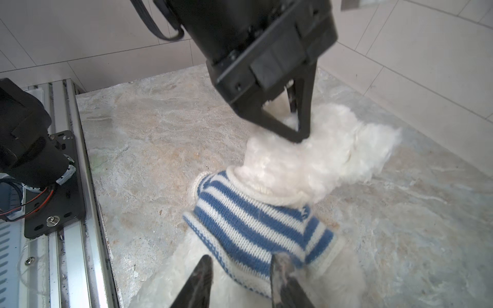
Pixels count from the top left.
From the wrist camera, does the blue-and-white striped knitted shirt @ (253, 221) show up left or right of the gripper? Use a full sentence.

Horizontally, the blue-and-white striped knitted shirt @ (253, 221) is offset from the gripper to the right.

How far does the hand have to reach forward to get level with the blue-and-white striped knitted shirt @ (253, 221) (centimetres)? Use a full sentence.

Along the gripper's pointing direction, the blue-and-white striped knitted shirt @ (253, 221) lies ahead of the fingertips by 4.6 cm.

